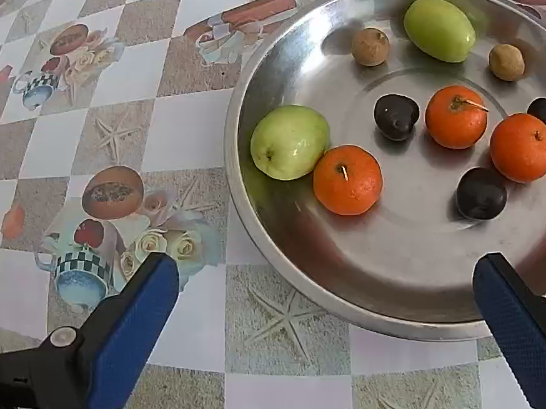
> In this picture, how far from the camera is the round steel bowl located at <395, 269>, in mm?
around 192 mm
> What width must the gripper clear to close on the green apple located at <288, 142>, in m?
around 0.036 m
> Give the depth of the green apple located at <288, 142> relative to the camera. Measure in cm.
around 19.1 cm
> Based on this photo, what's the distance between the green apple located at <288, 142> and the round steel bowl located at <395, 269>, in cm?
around 8.6 cm
